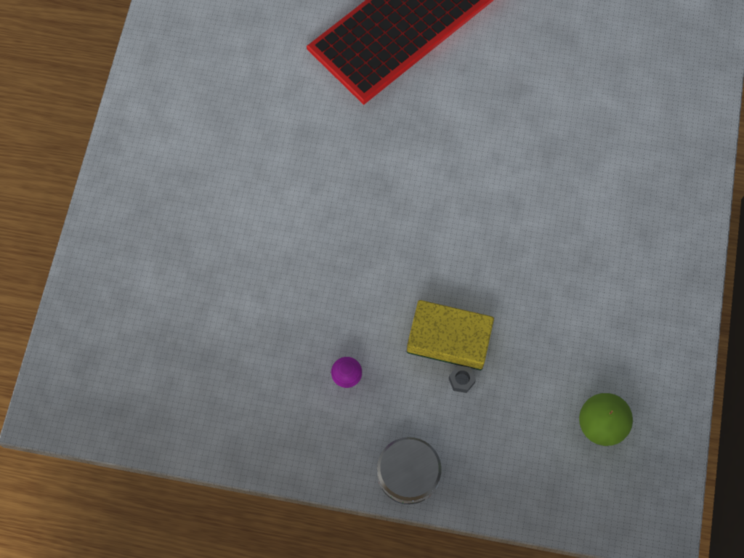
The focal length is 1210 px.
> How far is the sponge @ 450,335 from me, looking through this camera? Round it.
From the look of it, the sponge @ 450,335 is 1.7 m from the camera.
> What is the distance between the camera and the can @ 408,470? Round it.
Relative to the camera, the can @ 408,470 sits at a depth of 1.6 m.
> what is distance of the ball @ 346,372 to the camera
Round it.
Seen from the camera, the ball @ 346,372 lies at a depth of 1.6 m.
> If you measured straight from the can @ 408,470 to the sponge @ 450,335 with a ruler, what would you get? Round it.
The straight-line distance between the can @ 408,470 and the sponge @ 450,335 is 0.2 m.
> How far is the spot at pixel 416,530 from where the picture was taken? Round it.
Looking through the camera, the spot at pixel 416,530 is about 2.5 m away.
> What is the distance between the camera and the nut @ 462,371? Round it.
The nut @ 462,371 sits 1.7 m from the camera.
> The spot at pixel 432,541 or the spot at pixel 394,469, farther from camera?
Seen from the camera, of the spot at pixel 432,541 and the spot at pixel 394,469 the further one is the spot at pixel 432,541.
